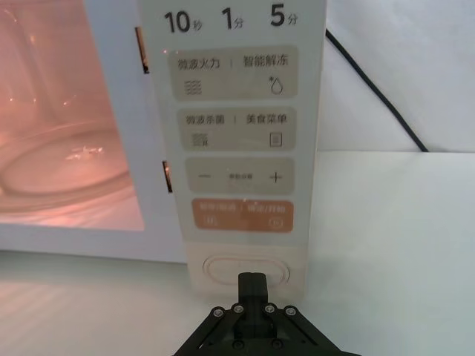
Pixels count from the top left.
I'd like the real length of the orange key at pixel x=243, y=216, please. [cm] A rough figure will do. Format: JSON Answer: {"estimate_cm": 6}
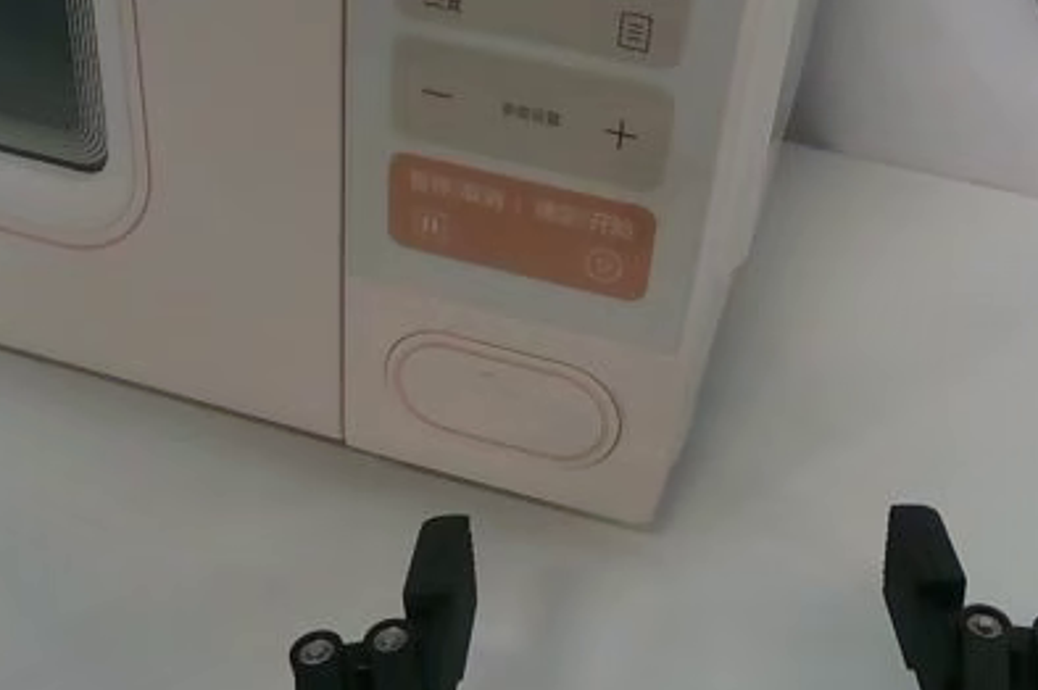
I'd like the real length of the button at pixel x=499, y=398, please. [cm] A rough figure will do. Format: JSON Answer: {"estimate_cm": 6}
